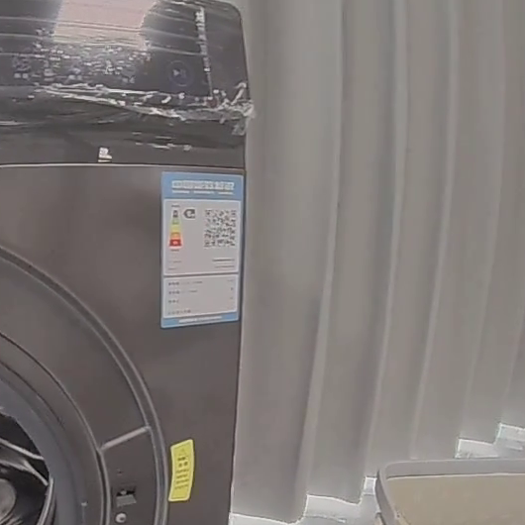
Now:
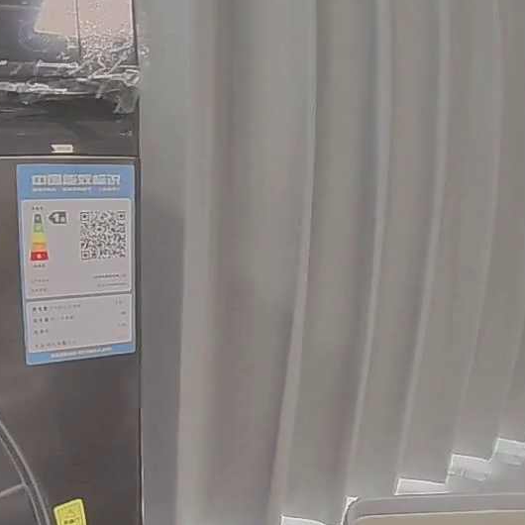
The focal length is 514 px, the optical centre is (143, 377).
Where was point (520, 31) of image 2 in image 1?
[522, 43]
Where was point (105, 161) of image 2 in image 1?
[223, 172]
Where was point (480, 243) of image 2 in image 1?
[485, 240]
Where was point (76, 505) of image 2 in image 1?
[188, 445]
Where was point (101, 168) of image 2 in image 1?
[220, 177]
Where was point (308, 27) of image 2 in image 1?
[334, 44]
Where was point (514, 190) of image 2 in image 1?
[516, 191]
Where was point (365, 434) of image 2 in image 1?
[380, 417]
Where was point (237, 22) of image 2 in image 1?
[270, 39]
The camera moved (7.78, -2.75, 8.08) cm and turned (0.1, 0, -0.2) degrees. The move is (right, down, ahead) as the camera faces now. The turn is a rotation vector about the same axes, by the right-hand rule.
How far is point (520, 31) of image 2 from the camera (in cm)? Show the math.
Match in image 1: (522, 43)
Lens distortion: too large to triangulate
Estimated depth ~ 89.6 cm
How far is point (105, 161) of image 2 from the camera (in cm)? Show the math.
Match in image 1: (223, 172)
Lens distortion: too large to triangulate
Estimated depth ~ 26.7 cm
